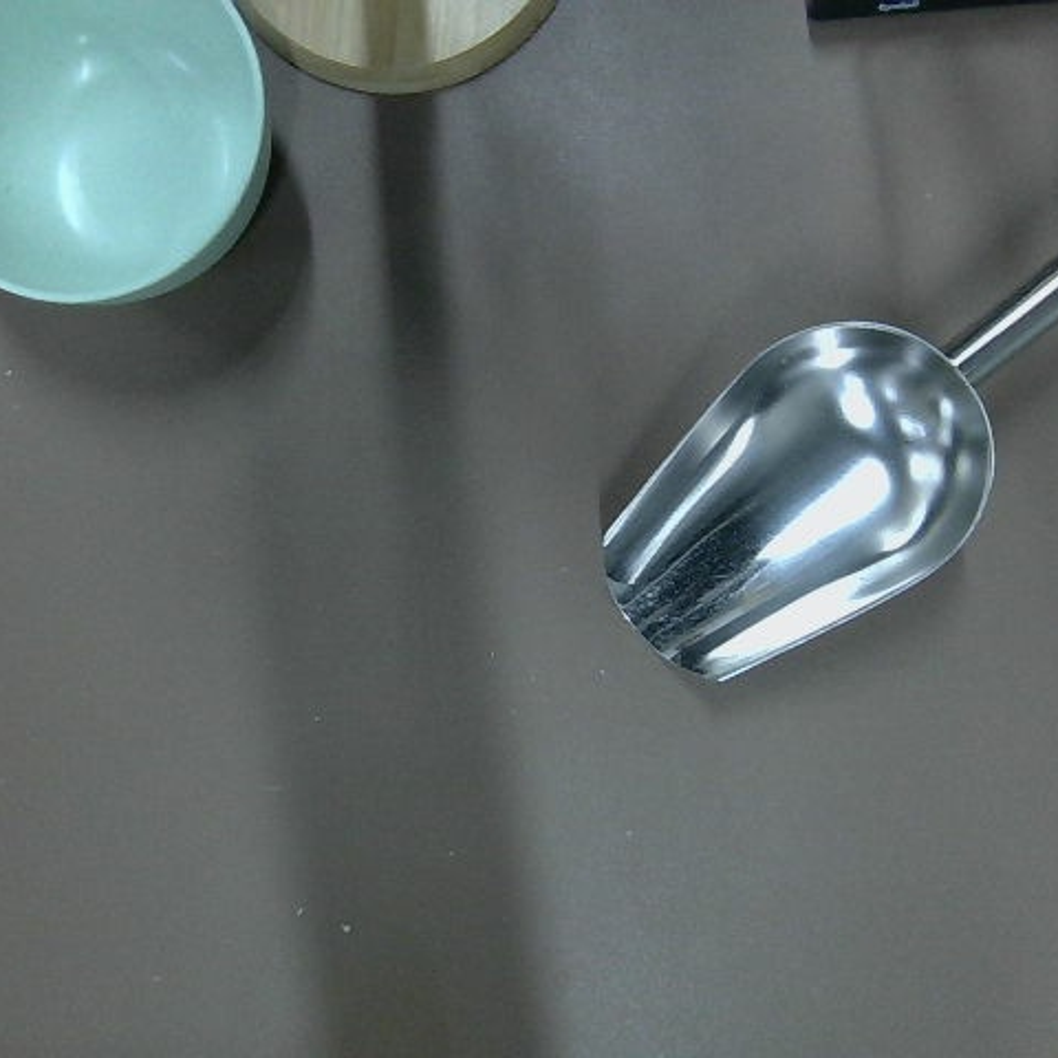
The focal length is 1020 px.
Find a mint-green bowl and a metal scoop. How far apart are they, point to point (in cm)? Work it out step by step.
Mint-green bowl: pixel (82, 142), depth ≈ 40.4 cm
Metal scoop: pixel (832, 479), depth ≈ 36.7 cm
Gap across the image ≈ 31.8 cm
Depth gap = 40.4 - 36.7 = 3.7 cm
Total distance = √(gap across the image² + depth gap²) = √(31.8² + 3.7²) = 32.0 cm
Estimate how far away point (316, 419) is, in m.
0.406
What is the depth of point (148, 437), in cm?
41.0
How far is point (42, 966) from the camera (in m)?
0.407
